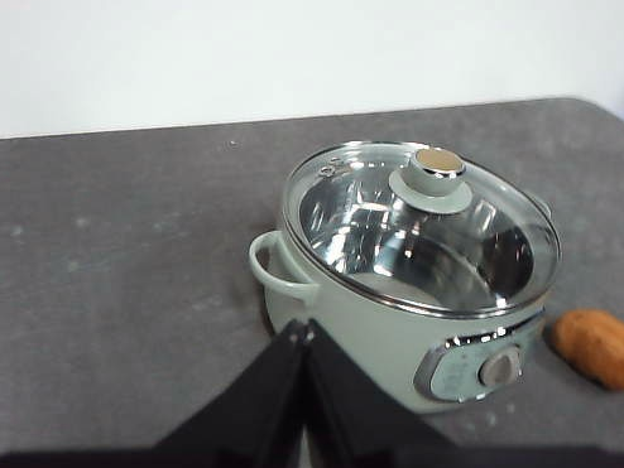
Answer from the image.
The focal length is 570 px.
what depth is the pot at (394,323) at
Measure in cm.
41.3 centimetres
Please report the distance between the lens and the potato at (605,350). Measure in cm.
54.4 centimetres
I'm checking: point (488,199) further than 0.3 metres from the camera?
yes
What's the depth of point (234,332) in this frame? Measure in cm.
54.0 centimetres
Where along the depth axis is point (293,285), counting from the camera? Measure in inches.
16.9 inches
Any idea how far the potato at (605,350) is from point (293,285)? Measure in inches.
12.5 inches
